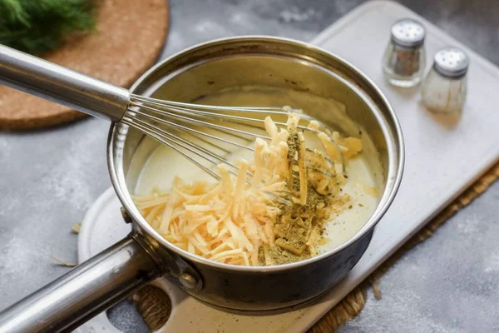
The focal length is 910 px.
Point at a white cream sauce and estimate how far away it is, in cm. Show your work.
Position in the image: (189, 171)
Opposite edges: (142, 142), (378, 197)
Size in the image = √((378 - 142)² + (197 - 142)²) = 242 px
Actual size ≈ 14.8 cm
Distance from the camera = focal length · actual size / size in the image = 910 · 14.8 / 242 = 55.7 cm
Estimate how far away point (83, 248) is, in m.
0.542
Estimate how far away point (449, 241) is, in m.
0.557
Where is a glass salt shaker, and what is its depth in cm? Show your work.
Position in the image: (405, 54)
Opposite edges: (401, 86), (409, 18)
Size in the image = √((409 - 401)² + (86 - 18)²) = 68 px
Actual size ≈ 4.5 cm
Distance from the camera = focal length · actual size / size in the image = 910 · 4.5 / 68 = 60.2 cm
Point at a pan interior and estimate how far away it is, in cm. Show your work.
Position in the image: (268, 92)
Opposite edges: (121, 127), (385, 140)
Size in the image = √((385 - 121)² + (140 - 127)²) = 264 px
Actual size ≈ 16.3 cm
Distance from the camera = focal length · actual size / size in the image = 910 · 16.3 / 264 = 56.2 cm
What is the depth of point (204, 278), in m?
0.474
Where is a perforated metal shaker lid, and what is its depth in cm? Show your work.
Position in the image: (451, 62)
Opposite edges: (433, 58), (468, 65)
Size in the image = √((468 - 433)² + (65 - 58)²) = 36 px
Actual size ≈ 2.3 cm
Distance from the camera = focal length · actual size / size in the image = 910 · 2.3 / 36 = 58.1 cm
